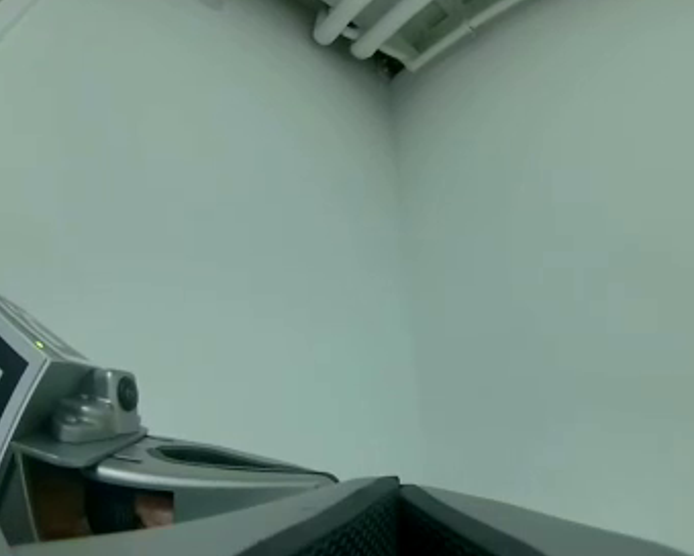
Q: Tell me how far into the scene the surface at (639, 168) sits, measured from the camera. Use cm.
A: Maybe 56.5 cm.
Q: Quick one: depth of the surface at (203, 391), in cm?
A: The camera is 62.7 cm from the surface at (203, 391).
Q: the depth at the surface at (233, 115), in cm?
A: 89.4 cm, roughly.
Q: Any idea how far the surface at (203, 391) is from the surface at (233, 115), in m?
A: Somewhere around 0.769 m.
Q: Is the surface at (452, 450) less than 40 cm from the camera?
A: no
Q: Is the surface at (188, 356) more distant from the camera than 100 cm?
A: no
